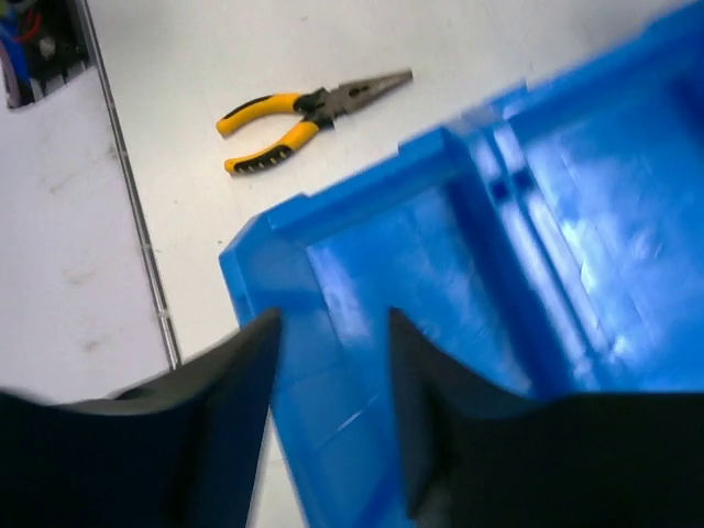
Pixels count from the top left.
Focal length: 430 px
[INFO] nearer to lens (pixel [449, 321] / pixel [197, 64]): pixel [449, 321]
